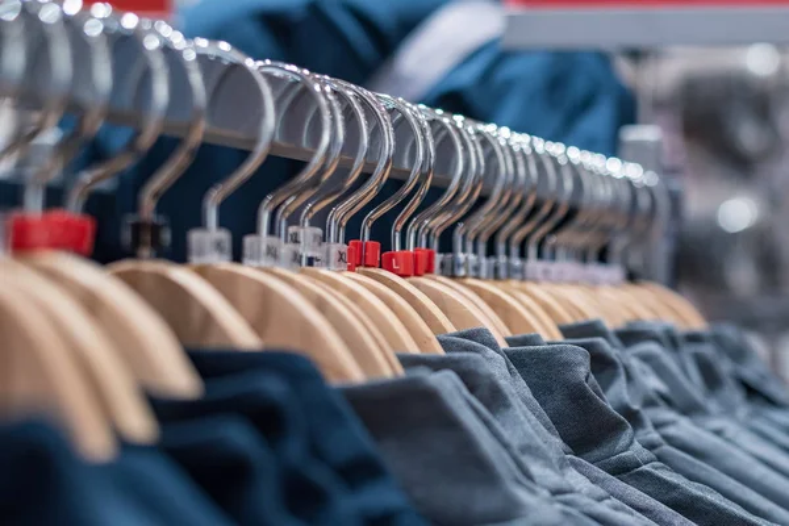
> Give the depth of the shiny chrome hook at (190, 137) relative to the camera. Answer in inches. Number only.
34.5
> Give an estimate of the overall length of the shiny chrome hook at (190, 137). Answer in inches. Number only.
3.9
